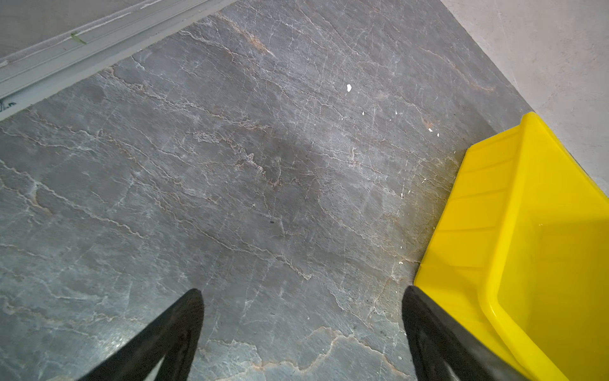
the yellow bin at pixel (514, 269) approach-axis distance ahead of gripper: 0.134 m
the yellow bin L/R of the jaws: Right
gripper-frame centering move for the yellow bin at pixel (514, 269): Right: 0.275 m / down: 0.127 m
